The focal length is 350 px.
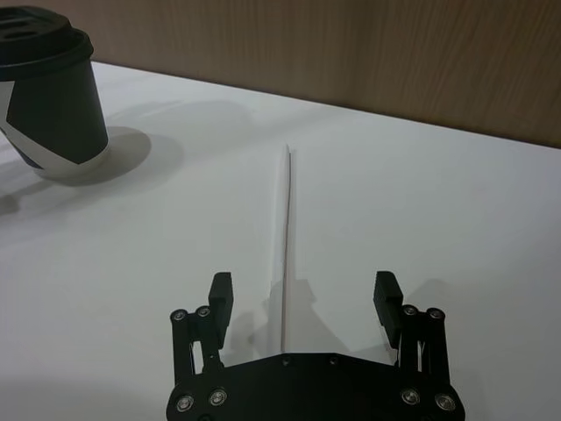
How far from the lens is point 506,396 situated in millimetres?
185

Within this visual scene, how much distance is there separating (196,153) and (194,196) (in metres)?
0.06

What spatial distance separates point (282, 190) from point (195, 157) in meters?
0.09

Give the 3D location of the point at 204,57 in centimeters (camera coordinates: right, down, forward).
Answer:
(-9.3, -19.1, 42.8)

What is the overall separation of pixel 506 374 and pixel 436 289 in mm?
59

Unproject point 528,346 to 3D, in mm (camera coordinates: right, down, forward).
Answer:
(150, 82, 206)

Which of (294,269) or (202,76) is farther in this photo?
(202,76)

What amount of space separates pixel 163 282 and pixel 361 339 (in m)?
0.13

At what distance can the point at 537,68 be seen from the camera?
0.990 feet

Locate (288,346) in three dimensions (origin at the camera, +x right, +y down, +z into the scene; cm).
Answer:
(0.6, 7.9, 20.2)

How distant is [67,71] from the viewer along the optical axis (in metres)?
0.25

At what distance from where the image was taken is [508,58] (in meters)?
0.30

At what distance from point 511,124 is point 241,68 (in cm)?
30.2

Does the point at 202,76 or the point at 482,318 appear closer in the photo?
the point at 482,318

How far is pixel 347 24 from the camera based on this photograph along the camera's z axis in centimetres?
33.5

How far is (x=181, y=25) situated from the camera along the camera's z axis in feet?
1.34

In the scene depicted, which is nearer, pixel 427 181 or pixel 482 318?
pixel 482 318

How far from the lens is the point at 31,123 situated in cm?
25.7

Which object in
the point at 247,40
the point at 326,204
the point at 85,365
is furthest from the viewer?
the point at 247,40

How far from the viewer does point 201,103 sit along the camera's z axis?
0.40m

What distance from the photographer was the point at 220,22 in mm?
388

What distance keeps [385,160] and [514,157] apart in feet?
0.41

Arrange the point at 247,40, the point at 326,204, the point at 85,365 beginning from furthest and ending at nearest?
the point at 247,40 → the point at 326,204 → the point at 85,365
